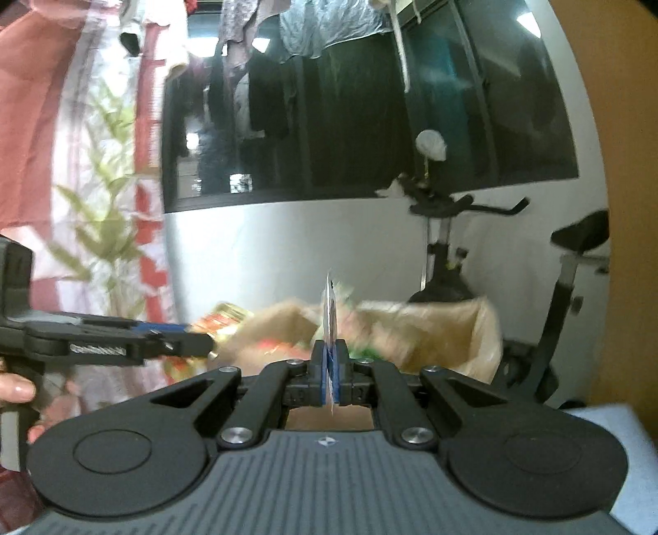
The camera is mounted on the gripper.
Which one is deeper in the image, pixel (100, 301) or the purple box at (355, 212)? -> not in this picture
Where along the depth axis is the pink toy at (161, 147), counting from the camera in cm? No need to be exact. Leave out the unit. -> not visible
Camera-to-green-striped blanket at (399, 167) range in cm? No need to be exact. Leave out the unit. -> not in the image
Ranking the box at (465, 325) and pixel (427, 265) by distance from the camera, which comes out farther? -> pixel (427, 265)
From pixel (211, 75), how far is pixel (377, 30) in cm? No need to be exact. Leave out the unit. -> 90
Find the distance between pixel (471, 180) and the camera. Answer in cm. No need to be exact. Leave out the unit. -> 145
